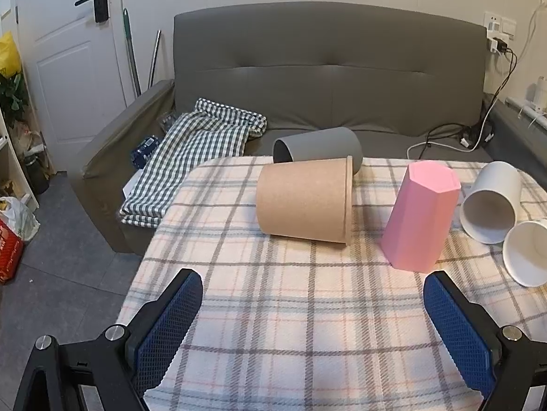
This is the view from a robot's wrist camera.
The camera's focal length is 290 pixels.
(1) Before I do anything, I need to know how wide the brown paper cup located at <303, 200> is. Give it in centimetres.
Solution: 8.7 cm
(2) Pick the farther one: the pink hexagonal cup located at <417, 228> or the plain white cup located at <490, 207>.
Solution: the plain white cup
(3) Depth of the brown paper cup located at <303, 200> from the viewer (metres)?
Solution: 0.256 m
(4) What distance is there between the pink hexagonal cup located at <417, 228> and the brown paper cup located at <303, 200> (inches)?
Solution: 4.1 in
